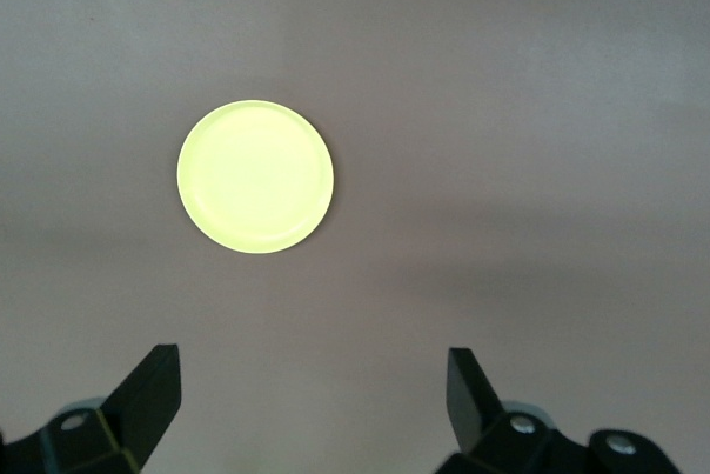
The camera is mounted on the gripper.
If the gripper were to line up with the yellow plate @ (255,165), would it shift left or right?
left
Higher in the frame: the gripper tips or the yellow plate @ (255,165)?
the yellow plate @ (255,165)
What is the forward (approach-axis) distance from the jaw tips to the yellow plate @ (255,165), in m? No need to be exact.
0.40
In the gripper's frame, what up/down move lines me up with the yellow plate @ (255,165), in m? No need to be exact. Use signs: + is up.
0.05
